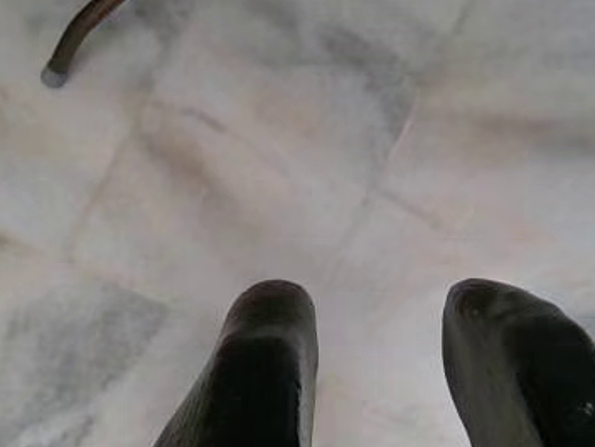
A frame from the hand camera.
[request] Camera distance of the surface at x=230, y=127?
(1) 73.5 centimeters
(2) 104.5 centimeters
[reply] (1) 73.5 centimeters
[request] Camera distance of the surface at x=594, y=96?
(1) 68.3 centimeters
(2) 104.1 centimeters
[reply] (1) 68.3 centimeters
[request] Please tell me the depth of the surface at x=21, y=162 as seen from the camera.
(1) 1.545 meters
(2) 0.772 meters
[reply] (2) 0.772 meters
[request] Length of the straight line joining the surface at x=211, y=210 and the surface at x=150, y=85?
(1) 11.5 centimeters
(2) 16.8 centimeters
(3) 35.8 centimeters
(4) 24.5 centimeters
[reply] (2) 16.8 centimeters
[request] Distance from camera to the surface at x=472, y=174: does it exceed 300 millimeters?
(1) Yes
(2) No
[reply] (1) Yes
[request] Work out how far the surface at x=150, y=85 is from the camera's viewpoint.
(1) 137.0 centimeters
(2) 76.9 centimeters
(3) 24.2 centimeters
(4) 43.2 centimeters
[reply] (2) 76.9 centimeters
